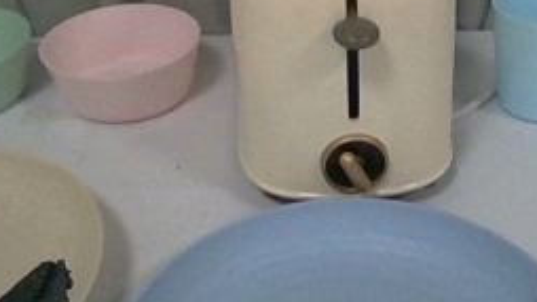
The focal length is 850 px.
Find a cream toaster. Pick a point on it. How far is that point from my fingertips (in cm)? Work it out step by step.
Where the fingertips would meet: pixel (375, 266), depth: about 10.0 cm
Cream toaster: pixel (343, 13), depth: about 44.7 cm
Forward = object depth - fingertip depth = 44.7 - 10.0 = 34.7 cm
Right of the fingertips: about 1.0 cm
Down from the fingertips: about -5.7 cm
Distance = sqrt(forward^2 + right^2 + down^2) = sqrt(34.7^2 + 1.0^2 + (-5.7)^2) = 35.2 cm
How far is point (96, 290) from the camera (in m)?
0.465
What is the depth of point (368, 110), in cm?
47.9
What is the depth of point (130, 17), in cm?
67.3
